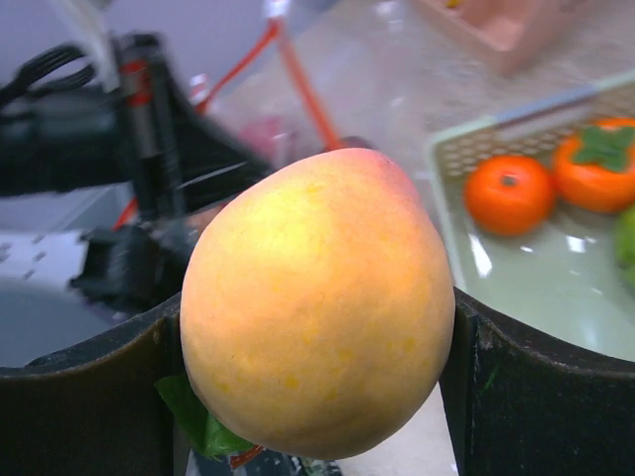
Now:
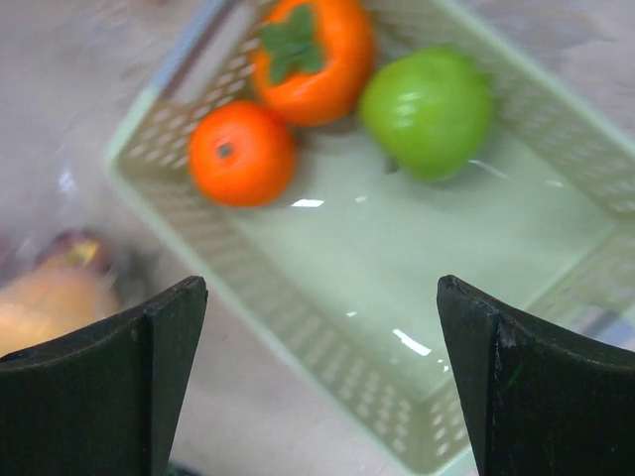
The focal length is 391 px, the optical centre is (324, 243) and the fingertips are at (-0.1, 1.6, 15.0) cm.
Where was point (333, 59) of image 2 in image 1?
[633, 171]
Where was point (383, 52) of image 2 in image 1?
out of view
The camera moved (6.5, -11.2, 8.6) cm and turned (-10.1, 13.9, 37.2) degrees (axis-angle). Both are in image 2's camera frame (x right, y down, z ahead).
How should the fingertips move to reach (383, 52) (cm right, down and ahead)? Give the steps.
In image 1: out of view, so can't triangulate
Estimated depth: about 28.3 cm
Right of the camera: about 4.3 cm
Down from the camera: about -14.0 cm
Offset = (right, down, depth) - fingertips = (4.3, -14.0, 28.3) - (-0.1, 1.6, 15.0) = (4.4, -15.6, 13.3) cm
Would the fingertips close on that exact spot? no
